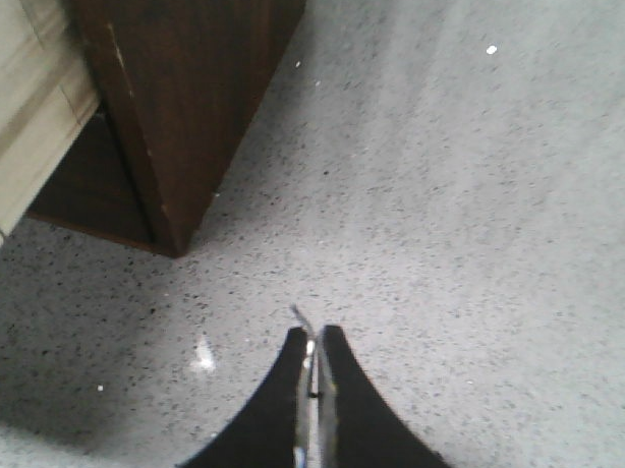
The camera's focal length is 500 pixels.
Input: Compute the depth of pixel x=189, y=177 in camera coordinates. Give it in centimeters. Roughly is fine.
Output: 26 centimeters
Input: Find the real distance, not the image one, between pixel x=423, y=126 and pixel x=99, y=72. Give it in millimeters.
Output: 244 millimeters
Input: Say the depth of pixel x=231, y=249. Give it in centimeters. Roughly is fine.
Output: 29 centimeters
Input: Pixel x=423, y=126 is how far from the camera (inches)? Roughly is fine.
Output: 14 inches
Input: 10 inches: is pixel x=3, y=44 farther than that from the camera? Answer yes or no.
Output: no
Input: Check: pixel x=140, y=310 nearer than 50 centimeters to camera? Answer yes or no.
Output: yes
